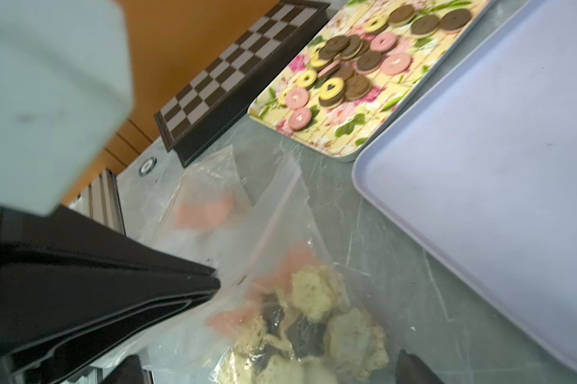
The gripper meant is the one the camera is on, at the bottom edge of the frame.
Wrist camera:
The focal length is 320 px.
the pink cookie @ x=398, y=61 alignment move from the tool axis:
14.4 cm right, 5.0 cm up
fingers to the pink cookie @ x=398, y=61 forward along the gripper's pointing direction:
32.8 cm
